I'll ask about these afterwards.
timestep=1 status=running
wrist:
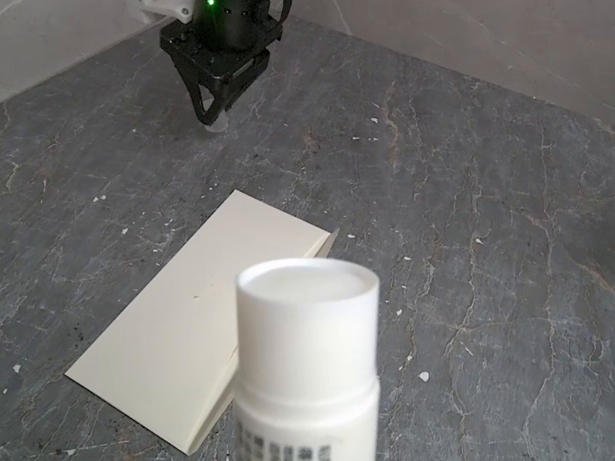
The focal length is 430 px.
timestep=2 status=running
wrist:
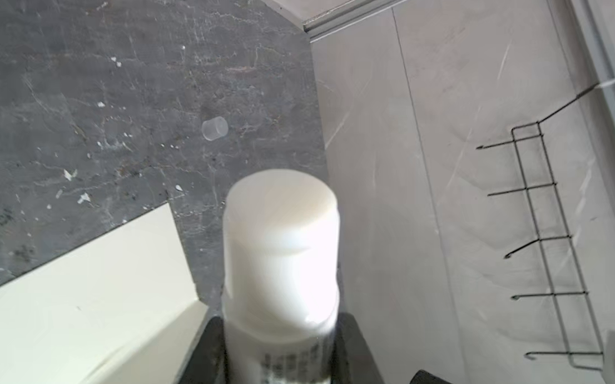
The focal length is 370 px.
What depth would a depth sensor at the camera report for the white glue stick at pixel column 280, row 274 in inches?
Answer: around 2.8 inches
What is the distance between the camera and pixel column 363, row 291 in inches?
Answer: around 31.3 inches
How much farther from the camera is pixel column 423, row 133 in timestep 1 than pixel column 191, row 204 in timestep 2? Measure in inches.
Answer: 3.7 inches
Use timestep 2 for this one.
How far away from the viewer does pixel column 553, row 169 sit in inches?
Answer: around 24.6 inches
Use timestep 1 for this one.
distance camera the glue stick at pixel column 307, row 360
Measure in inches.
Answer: around 2.4 inches
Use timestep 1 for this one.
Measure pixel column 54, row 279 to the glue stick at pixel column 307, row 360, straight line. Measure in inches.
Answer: around 14.5 inches
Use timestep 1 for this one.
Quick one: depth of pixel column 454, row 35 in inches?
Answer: around 27.0 inches
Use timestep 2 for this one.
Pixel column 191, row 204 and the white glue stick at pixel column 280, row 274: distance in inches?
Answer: around 15.8 inches
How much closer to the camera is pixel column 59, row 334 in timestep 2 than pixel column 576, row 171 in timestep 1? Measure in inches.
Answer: 7.9 inches
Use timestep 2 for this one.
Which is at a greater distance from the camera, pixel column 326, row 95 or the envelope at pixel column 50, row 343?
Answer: pixel column 326, row 95
